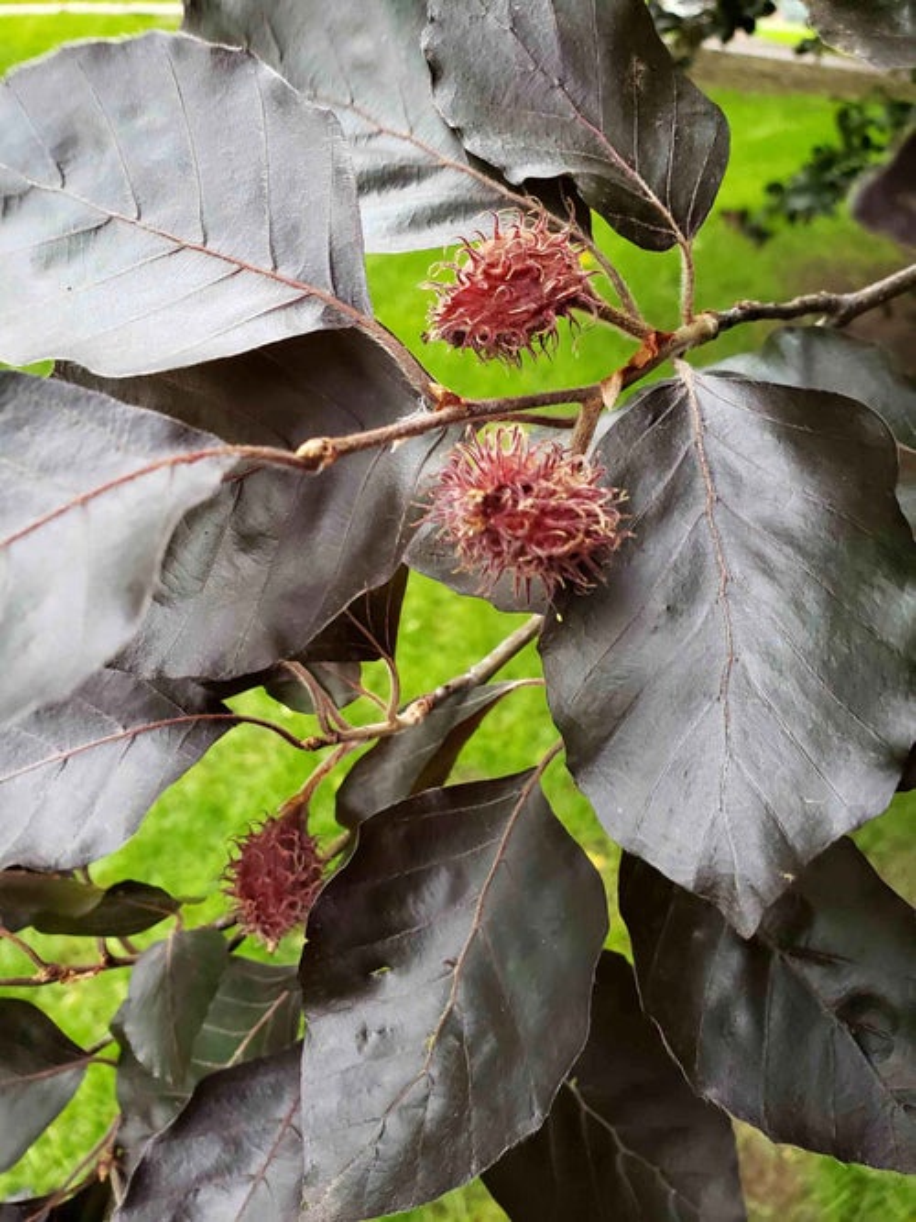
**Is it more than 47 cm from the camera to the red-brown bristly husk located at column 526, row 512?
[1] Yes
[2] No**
2

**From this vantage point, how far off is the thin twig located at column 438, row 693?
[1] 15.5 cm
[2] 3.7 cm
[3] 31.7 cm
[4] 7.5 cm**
3

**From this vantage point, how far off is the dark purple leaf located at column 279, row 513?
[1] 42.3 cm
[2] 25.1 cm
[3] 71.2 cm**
2

